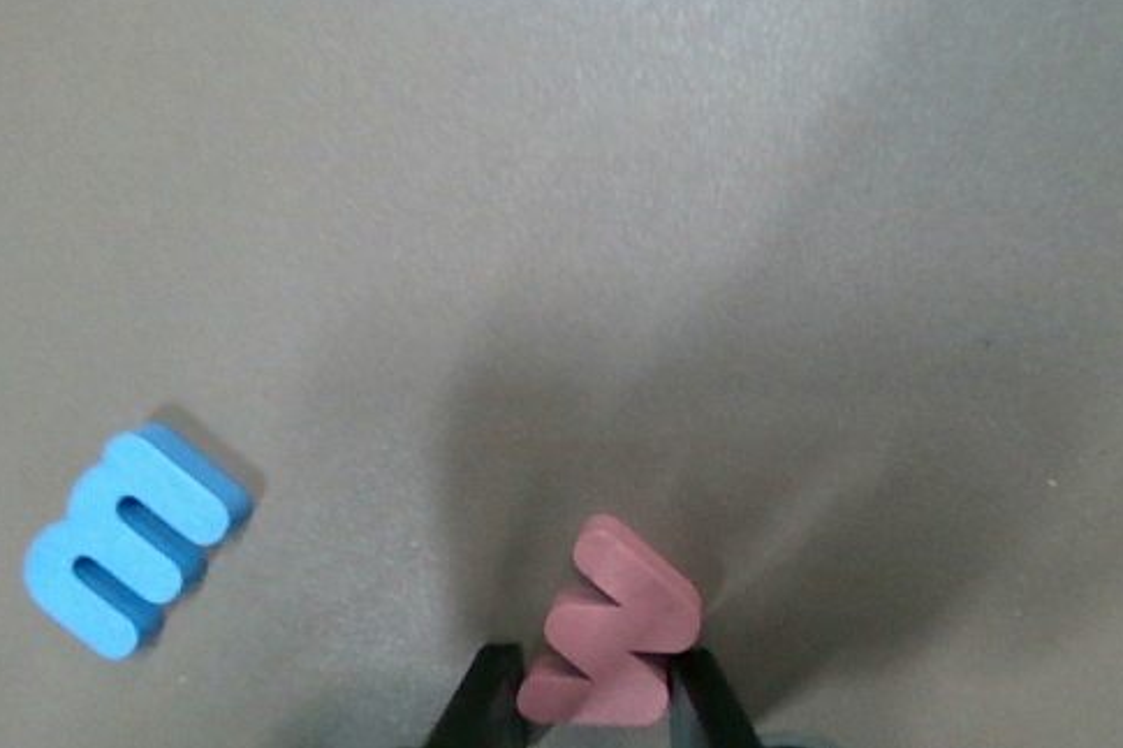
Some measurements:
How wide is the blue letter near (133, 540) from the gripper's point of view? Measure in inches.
1.0 in
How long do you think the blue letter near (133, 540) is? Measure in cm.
3.9 cm
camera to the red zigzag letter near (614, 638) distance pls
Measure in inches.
5.7 in
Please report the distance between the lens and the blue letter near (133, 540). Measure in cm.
14.9 cm
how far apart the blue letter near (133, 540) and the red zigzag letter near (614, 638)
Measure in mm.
83 mm
